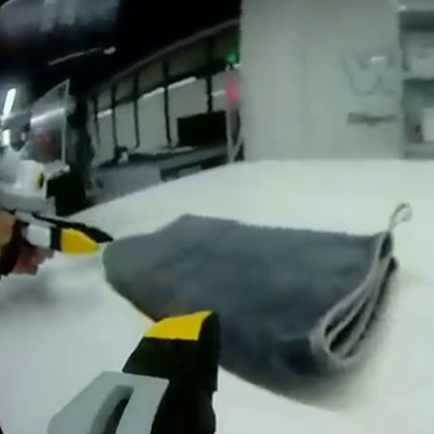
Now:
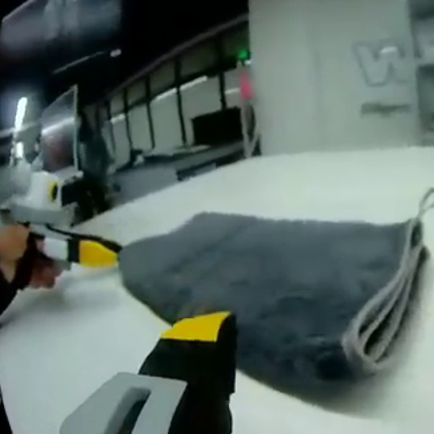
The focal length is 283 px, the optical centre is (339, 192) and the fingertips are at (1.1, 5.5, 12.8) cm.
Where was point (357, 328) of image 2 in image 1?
[324, 328]
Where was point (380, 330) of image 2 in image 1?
[346, 331]
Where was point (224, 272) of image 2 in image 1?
[206, 272]
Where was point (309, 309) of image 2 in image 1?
[283, 309]
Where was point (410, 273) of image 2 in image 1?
[378, 281]
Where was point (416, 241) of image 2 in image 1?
[385, 252]
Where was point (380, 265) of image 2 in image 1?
[349, 272]
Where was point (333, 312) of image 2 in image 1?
[304, 312]
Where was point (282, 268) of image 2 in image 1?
[261, 271]
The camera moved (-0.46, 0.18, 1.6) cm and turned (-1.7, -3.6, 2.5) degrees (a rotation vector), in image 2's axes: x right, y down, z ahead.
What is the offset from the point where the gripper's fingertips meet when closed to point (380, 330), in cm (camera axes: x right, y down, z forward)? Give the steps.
Match in image 1: (346, 331)
Lens distortion: too large to triangulate
Estimated depth ≈ 15.3 cm
Right of the camera ≈ 2.4 cm
Down from the camera ≈ 8.3 cm
Offset = (right, down, depth) − fingertips = (2.4, 8.3, 15.3) − (1.1, 5.5, 12.8) = (1.3, 2.8, 2.5) cm
Between the fingers? no
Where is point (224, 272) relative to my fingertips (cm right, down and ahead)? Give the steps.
Match in image 1: (206, 272)
Lens distortion: too large to triangulate
Estimated depth ≈ 23.3 cm
Right of the camera ≈ -10.4 cm
Down from the camera ≈ 7.2 cm
Offset = (right, down, depth) − fingertips = (-10.4, 7.2, 23.3) − (1.1, 5.5, 12.8) = (-11.5, 1.7, 10.5) cm
Between the fingers? no
